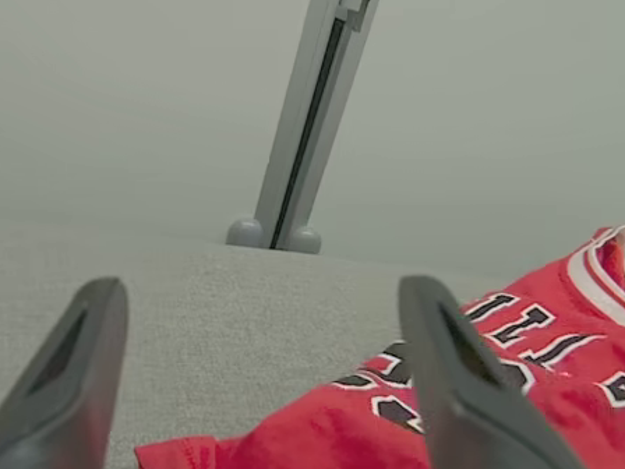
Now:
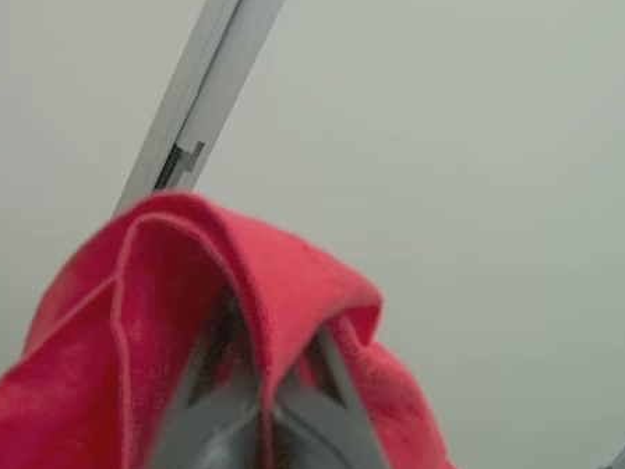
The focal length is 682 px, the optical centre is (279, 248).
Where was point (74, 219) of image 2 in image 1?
[254, 95]
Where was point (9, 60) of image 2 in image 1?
out of view
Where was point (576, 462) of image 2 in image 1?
out of view
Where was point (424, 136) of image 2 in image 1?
out of view
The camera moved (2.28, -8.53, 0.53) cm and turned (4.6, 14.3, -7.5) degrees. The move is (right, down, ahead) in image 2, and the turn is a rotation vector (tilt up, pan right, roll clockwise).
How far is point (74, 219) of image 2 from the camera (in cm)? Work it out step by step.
In image 1: (254, 95)
Lens distortion: small
Without the rotation = (254, 95) rotated by (-4.6, -14.3, 7.5) degrees = (98, 134)
Shift in y = 134 - 219 = -85 px
Pixels from centre = 134 - 248 = -114 px
Depth = (focal length * move down - pixels from centre * move ahead) / shift = (682 * (-8.53) - (-114) * 0.53) / (-85) = (-5817.46 - (-60.42)) / (-85) = -5757.04 / (-85) = 67.7 cm
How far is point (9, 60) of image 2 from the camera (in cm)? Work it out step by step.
In image 1: out of view, so can't triangulate
Estimated depth ~ 59.4 cm
